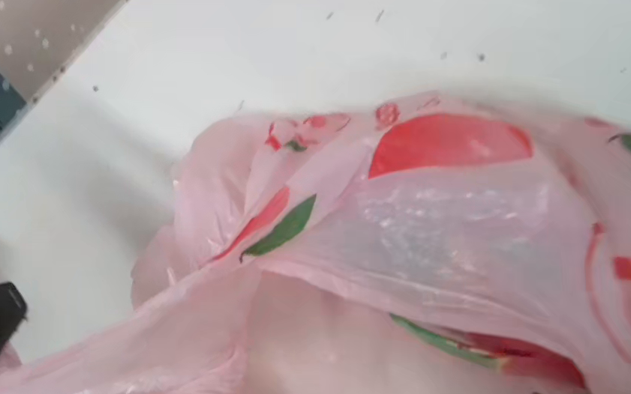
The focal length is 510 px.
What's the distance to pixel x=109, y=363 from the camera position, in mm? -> 156
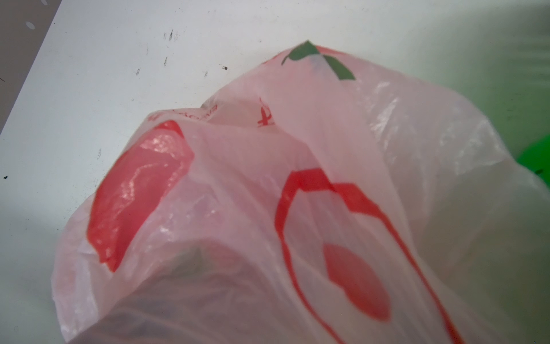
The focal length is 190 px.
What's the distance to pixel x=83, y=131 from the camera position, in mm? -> 239
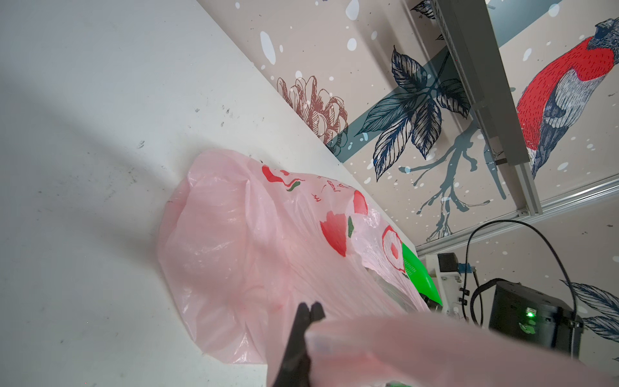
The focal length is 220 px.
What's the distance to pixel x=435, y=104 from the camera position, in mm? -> 590
